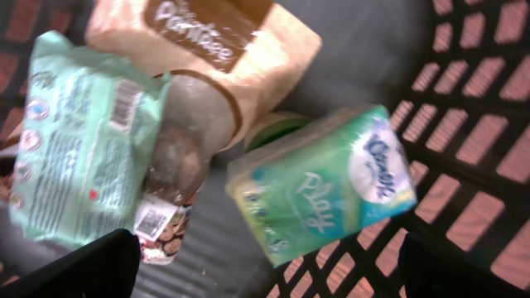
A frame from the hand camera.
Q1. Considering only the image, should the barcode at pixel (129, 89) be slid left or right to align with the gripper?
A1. right

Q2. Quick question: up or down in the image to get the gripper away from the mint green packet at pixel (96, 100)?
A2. down

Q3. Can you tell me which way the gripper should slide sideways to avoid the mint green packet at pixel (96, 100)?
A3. right

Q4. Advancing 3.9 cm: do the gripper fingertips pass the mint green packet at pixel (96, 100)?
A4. no

